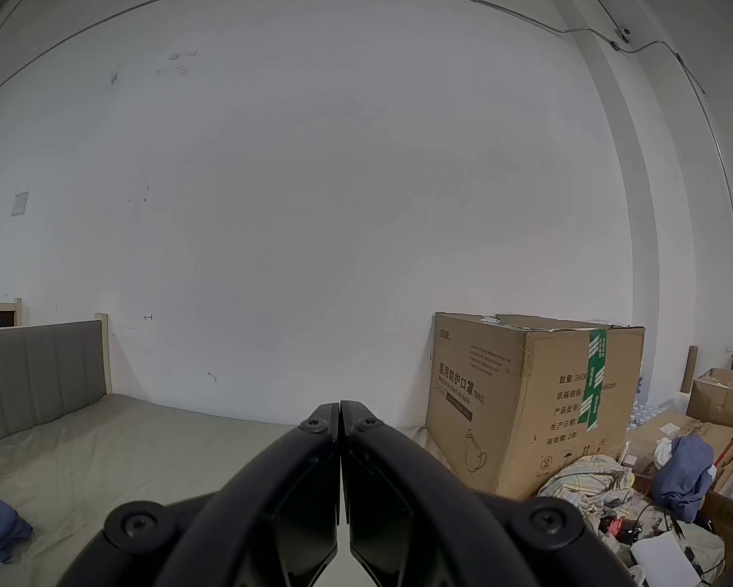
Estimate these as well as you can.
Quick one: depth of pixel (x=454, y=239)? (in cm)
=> It's about 114.7 centimeters away.
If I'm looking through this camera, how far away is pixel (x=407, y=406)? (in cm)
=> It's about 114.2 centimeters away.
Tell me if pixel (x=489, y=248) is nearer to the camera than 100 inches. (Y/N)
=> Y
